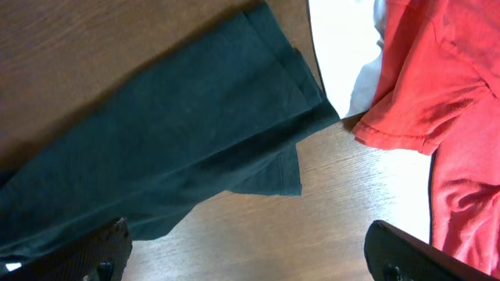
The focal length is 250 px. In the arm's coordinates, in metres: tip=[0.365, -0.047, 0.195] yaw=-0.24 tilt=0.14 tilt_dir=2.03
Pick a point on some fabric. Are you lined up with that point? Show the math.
Fabric: at (433, 113)
Going straight down, the gripper lands at: (265, 114)
Error right in the image ≈ 0.170 m
Error up in the image ≈ 0.009 m
Image right, in the arm's axes = (cos(yaw), sin(yaw)) = (cos(-0.24), sin(-0.24)) = (0.971, -0.238)
Image up, in the arm's axes = (-sin(yaw), cos(yaw)) = (0.238, 0.971)
Move = error right · image right + error up · image up = 0.170 · (0.971, -0.238) + 0.009 · (0.238, 0.971) = (0.167, -0.032) m
Goal = tip + move = (0.365, -0.047) + (0.167, -0.032) = (0.532, -0.079) m
Distance to move = √(0.167² + (-0.032)²) = 0.170 m
Lined up (within 0.02 m)? 0.170 ≥ 0.02, so no
